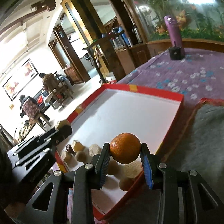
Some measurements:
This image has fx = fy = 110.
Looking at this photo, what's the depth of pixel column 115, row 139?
10.7 centimetres
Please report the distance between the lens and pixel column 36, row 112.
228.8 centimetres
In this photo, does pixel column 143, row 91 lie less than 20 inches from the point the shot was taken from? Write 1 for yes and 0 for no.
1
